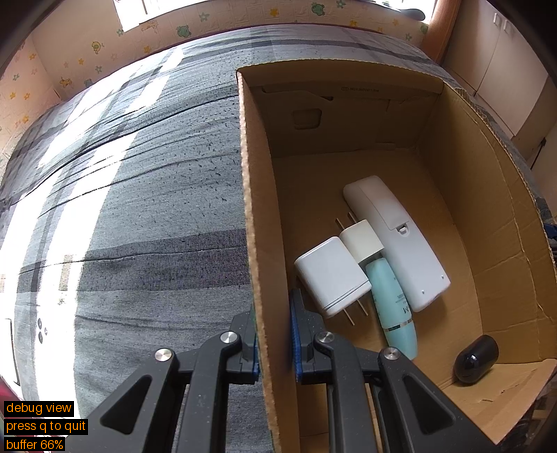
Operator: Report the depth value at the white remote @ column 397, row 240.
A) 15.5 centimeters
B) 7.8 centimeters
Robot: A
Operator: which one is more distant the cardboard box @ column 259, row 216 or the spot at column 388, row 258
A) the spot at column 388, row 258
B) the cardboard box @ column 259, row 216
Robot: A
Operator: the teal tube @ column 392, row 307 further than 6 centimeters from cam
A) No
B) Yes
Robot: B
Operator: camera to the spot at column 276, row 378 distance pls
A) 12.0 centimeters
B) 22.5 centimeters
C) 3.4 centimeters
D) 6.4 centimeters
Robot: D
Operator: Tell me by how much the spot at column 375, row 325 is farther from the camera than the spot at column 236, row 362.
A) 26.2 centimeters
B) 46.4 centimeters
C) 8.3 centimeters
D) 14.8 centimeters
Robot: C
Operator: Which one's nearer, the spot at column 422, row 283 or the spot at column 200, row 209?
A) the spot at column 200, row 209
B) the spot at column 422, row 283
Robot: B
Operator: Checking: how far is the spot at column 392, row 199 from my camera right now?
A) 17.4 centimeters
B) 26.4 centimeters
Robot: A
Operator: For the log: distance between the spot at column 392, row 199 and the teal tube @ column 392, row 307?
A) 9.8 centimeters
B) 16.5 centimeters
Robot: A
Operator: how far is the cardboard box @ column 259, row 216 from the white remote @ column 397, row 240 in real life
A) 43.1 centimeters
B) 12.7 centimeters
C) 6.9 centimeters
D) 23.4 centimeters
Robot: B
